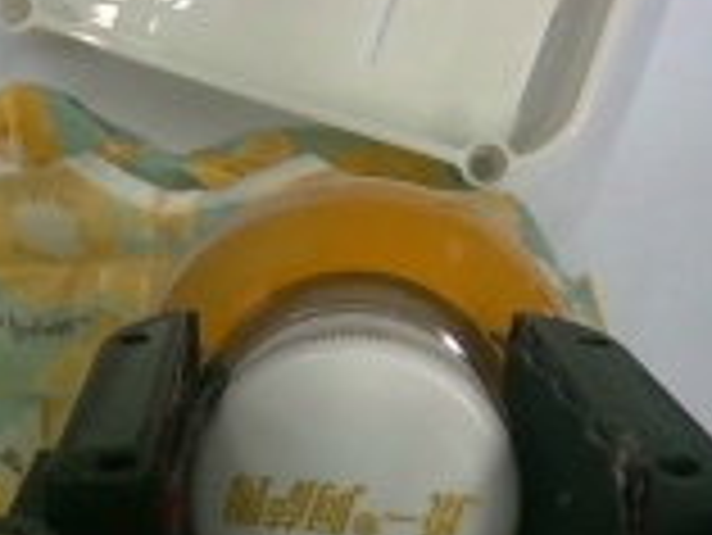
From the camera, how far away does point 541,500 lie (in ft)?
0.30

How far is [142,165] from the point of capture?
0.26 m

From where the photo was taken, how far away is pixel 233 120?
356 millimetres

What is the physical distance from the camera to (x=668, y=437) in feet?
0.27

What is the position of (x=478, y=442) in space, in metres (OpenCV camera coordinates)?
(0.011, 0.016, 0.090)

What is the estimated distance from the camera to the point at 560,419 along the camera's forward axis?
89 mm

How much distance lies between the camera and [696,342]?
13.84 inches

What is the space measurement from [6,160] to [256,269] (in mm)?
194

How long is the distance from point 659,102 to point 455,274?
0.25 metres

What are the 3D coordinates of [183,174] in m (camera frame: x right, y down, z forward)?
(-0.046, -0.024, 0.258)

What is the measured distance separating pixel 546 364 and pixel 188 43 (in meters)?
0.28

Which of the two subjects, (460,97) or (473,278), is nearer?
(473,278)

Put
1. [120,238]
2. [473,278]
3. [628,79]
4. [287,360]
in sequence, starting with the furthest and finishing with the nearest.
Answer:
[628,79] → [120,238] → [473,278] → [287,360]

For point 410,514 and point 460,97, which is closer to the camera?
point 410,514

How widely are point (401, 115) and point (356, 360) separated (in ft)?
0.88

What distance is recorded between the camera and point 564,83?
1.129ft

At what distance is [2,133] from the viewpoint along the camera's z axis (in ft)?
0.98

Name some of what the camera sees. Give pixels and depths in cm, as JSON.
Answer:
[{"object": "jar", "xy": [346, 500], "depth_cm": 9.0}]
